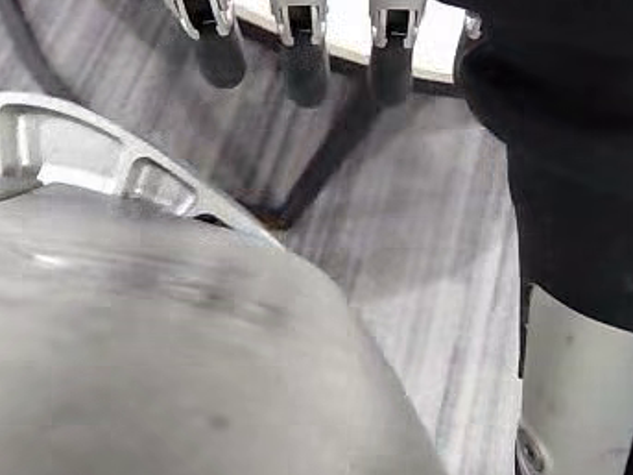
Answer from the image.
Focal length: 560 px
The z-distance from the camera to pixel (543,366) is 8.1 cm.
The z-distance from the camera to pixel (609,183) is 5.8 cm.
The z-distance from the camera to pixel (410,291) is 60.4 cm.
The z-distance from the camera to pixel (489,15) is 6.3 cm.
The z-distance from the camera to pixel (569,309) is 7.1 cm.
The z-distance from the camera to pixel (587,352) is 7.2 cm.
